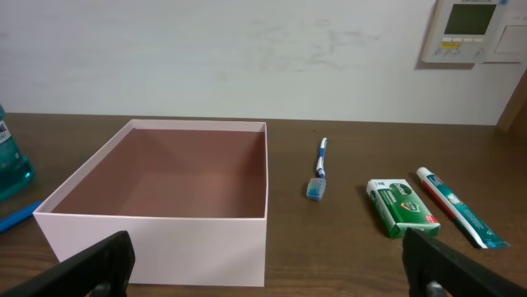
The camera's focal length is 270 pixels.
How far is the toothpaste at (x=487, y=240) displaced sideways from the gripper fingers (cm)? right: 26.2 cm
Given the gripper's current pointing direction, how far ahead of the fingertips is the toothpaste at (x=487, y=240) (cm)? about 16.5 cm
